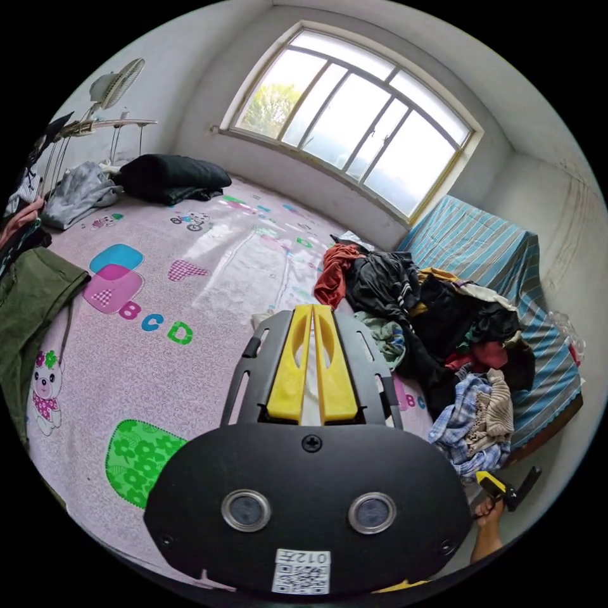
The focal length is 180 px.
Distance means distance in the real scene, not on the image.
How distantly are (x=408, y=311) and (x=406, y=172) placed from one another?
7.250 ft

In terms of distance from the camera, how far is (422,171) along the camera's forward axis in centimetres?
169.0

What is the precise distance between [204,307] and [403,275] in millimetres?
1006

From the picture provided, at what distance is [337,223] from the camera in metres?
2.127

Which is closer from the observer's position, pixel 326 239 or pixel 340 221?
pixel 326 239

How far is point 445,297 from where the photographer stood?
2.761 feet

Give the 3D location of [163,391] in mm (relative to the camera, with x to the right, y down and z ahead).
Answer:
(-261, 149, 242)

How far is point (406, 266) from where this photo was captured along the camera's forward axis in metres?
1.050

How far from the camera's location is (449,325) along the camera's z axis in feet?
2.565

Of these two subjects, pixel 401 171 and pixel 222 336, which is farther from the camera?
pixel 401 171

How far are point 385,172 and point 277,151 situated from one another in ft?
4.605

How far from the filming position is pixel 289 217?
1351 mm

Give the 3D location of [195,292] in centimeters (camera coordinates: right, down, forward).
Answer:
(-30.5, -4.6, 43.7)

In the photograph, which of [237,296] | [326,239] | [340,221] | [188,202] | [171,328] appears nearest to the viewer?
[171,328]

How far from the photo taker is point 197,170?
79.2cm

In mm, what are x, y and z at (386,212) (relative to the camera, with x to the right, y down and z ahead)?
(1036, -1253, 1998)

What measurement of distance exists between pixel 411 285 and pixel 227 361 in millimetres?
994

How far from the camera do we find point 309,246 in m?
1.071

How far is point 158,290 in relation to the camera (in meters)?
0.374

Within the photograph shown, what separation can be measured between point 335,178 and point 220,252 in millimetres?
1985

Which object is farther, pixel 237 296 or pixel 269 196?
pixel 269 196

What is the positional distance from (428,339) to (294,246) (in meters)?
0.890

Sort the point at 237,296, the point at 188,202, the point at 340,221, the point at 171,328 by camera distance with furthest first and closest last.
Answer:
the point at 340,221
the point at 188,202
the point at 237,296
the point at 171,328
